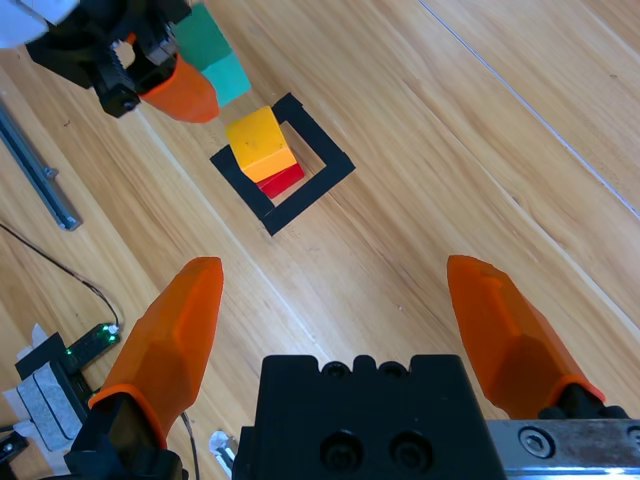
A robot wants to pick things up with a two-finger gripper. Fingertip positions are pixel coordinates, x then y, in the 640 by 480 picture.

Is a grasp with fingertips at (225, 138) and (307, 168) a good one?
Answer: Yes

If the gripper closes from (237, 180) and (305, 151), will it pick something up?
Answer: Yes

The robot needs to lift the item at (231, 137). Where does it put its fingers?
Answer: [[233, 170], [299, 136]]

